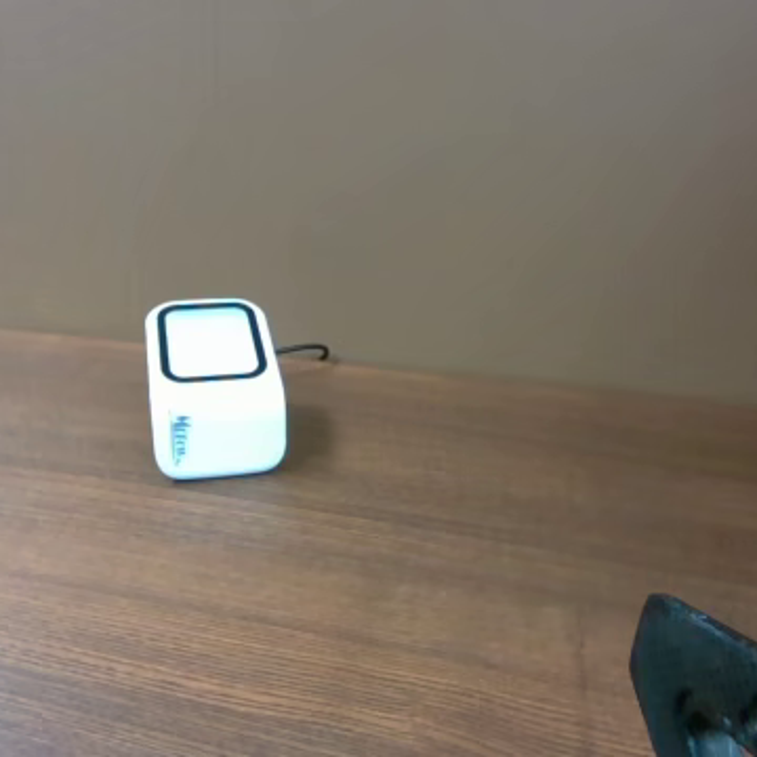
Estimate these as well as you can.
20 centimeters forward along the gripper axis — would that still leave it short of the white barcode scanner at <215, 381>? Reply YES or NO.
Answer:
YES.
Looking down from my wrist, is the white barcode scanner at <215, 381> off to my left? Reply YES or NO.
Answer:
YES.
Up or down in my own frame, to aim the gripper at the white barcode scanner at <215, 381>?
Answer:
Down.
